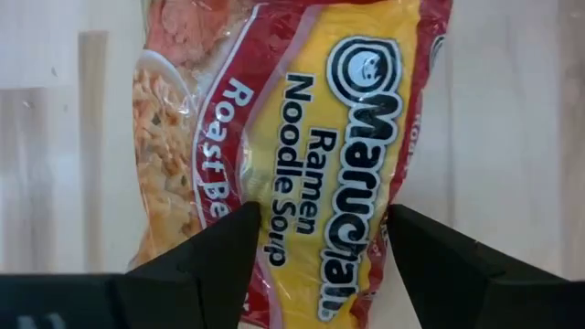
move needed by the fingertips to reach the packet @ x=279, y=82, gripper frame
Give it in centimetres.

The TCP reaches the packet @ x=279, y=82 after a tool-frame translation of 1.6 cm left, 4.8 cm up and 0.0 cm forward.

